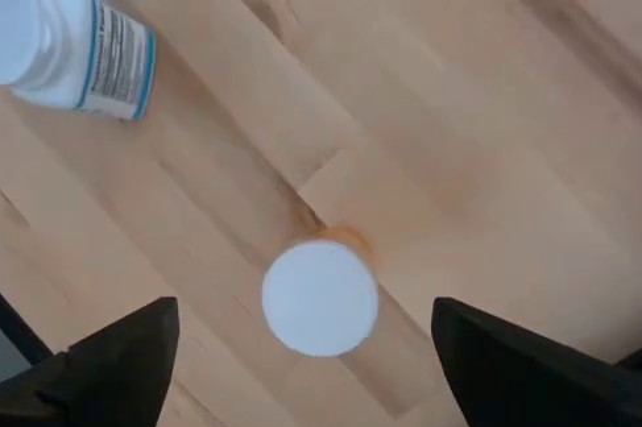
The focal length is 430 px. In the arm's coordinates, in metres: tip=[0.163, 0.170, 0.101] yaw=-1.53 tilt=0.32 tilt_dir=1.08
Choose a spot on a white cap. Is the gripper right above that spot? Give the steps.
White cap: at (318, 287)
Where the gripper would land: (337, 263)
Error right in the picture: about -0.006 m
Error up in the picture: about -0.010 m
Picture right, in the arm's axes = (cos(yaw), sin(yaw)) = (cos(-1.53), sin(-1.53)) = (0.041, -0.999)
Picture up, in the arm's axes = (-sin(yaw), cos(yaw)) = (0.999, 0.041)
Move = error right * picture right + error up * picture up = -0.006 * (0.041, -0.999) + (-0.010) * (0.999, 0.041) = (-0.010, 0.006) m
Target = tip + move = (0.163, 0.170) + (-0.010, 0.006) = (0.153, 0.176) m
Distance to move = sqrt((-0.010)^2 + 0.006^2) = 0.012 m
Lined up (within 0.02 m)? 0.012 < 0.02, so yes
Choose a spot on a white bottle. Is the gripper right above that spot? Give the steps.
White bottle: at (63, 50)
Where the gripper would land: (337, 263)
Error right in the picture: about -0.108 m
Error up in the picture: about 0.078 m
Picture right, in the arm's axes = (cos(yaw), sin(yaw)) = (cos(-1.53), sin(-1.53)) = (0.041, -0.999)
Picture up, in the arm's axes = (-sin(yaw), cos(yaw)) = (0.999, 0.041)
Move = error right * picture right + error up * picture up = -0.108 * (0.041, -0.999) + 0.078 * (0.999, 0.041) = (0.073, 0.111) m
Target = tip + move = (0.163, 0.170) + (0.073, 0.111) = (0.236, 0.281) m
Distance to move = sqrt(0.073^2 + 0.111^2) = 0.133 m
Lined up (within 0.02 m)? 0.133 >= 0.02, so no
